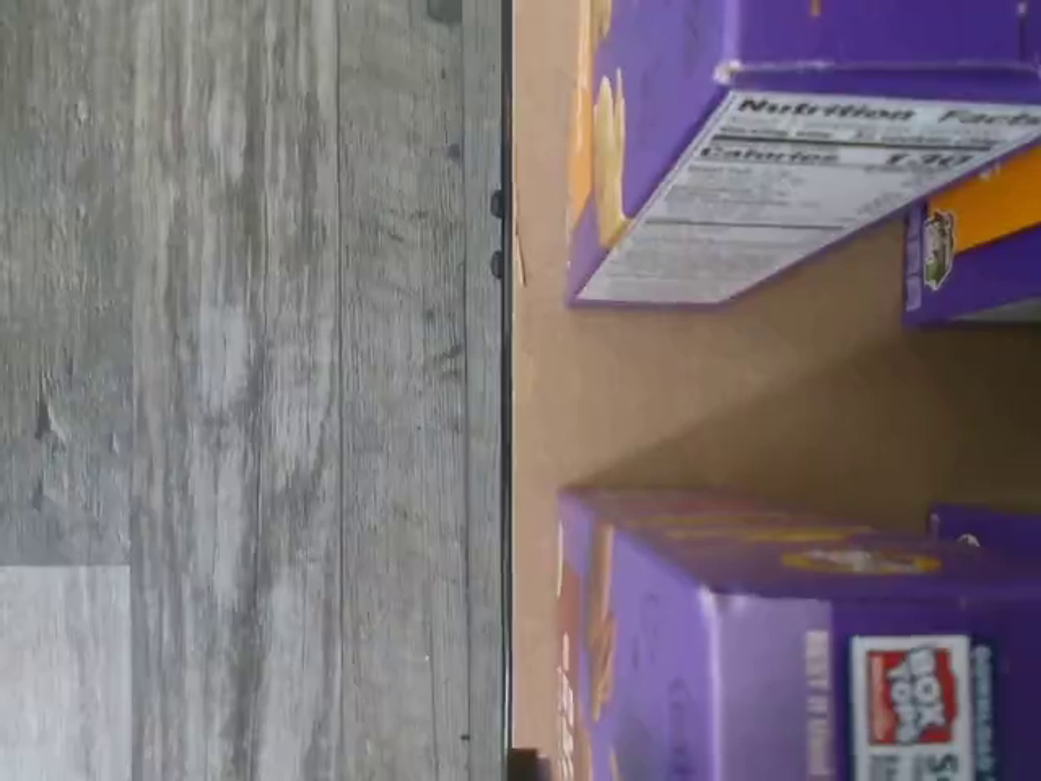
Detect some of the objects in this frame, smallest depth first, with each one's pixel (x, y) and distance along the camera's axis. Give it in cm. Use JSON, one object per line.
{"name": "purple snack box", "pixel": [856, 654], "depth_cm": 10.3}
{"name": "purple snack box", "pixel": [719, 147], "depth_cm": 12.9}
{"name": "purple snack box", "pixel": [1009, 534], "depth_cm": 25.9}
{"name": "purple snack box", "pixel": [973, 251], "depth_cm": 26.1}

